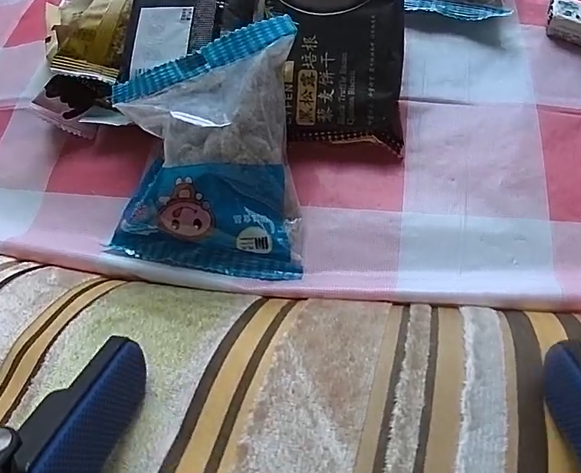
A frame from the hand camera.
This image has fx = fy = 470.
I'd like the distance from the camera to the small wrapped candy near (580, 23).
~6.9 in
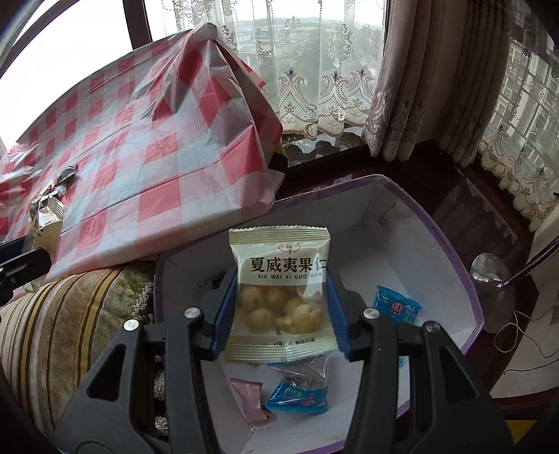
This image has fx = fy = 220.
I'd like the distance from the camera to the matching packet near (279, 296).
~4.3 in
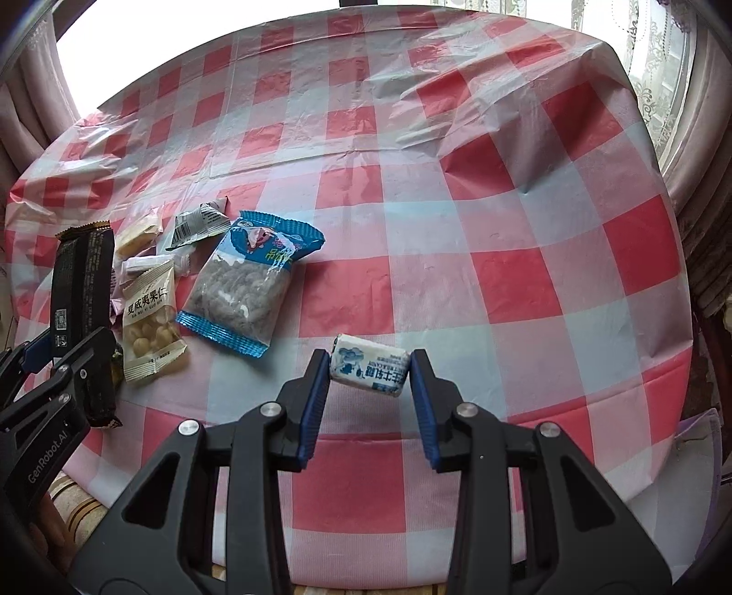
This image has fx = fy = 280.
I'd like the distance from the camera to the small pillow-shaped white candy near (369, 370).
~4.5 in
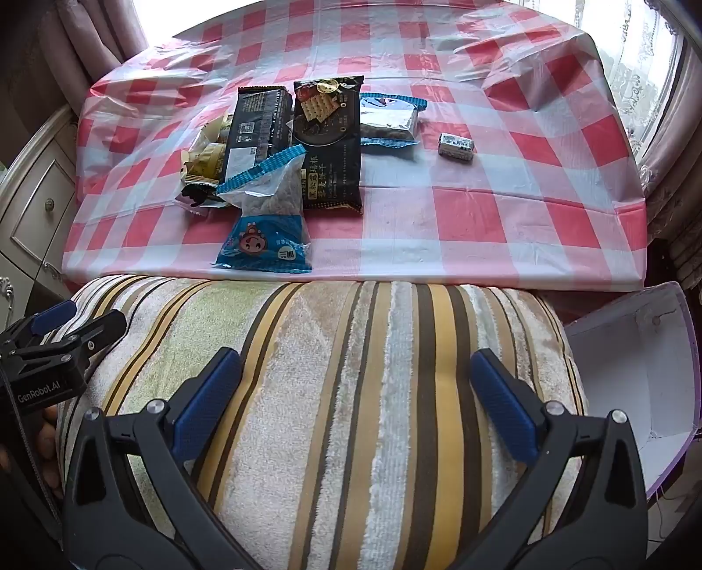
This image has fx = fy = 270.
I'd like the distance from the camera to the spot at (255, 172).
~7.2 in
